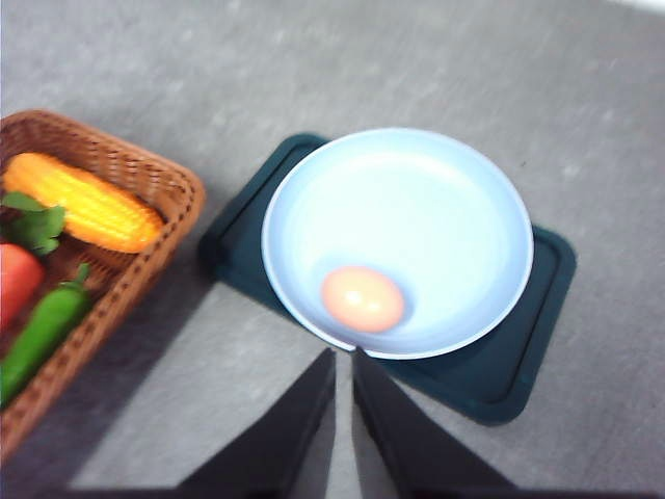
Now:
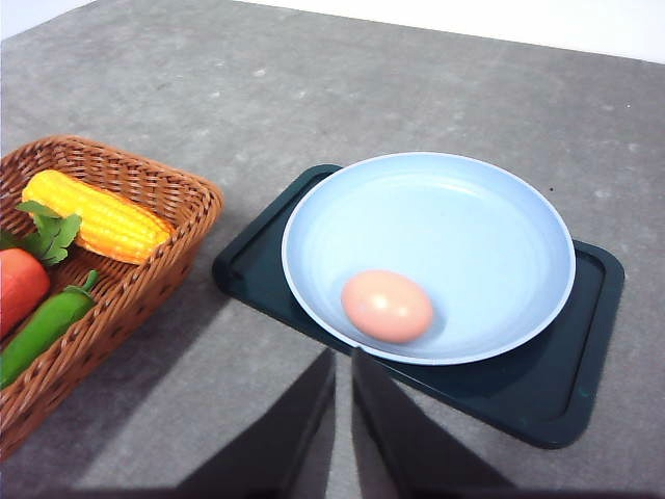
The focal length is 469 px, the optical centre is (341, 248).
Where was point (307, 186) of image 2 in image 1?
[287, 159]
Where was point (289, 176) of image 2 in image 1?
[268, 143]
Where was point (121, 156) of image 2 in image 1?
[97, 139]
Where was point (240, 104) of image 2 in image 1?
[214, 49]
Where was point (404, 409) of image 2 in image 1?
on the gripper
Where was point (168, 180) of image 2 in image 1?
[148, 168]
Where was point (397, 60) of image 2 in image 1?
out of view
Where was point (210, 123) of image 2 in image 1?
[183, 73]
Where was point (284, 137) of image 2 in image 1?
[261, 94]
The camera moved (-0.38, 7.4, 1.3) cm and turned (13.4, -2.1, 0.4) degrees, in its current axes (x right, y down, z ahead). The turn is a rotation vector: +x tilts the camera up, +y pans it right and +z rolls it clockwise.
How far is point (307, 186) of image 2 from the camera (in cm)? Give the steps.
Same point in image 1: (287, 159)
Lens distortion: small
Corrected for the turn = (287, 159) rotated by (-13.4, 2.1, -0.4) degrees = (305, 270)
Shift in y = 270 - 186 = 84 px
Pixels from centre = 270 - 248 = 22 px
Depth = (focal length · move down - pixels from centre · move ahead) / shift = (469 · 7.4 - 22 · 1.3) / 84 = (3470.6 - 28.6) / 84 = 3442 / 84 = 41.0 cm
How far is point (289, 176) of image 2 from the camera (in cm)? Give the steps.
Same point in image 1: (268, 143)
Lens distortion: small
Corrected for the turn = (268, 143) rotated by (-13.4, 2.1, -0.4) degrees = (287, 255)
Shift in y = 255 - 176 = 79 px
Pixels from centre = 255 - 248 = 7 px
Depth = (focal length · move down - pixels from centre · move ahead) / shift = (469 · 7.4 - 7 · 1.3) / 79 = (3470.6 - 9.1) / 79 = 3461.5 / 79 = 43.8 cm
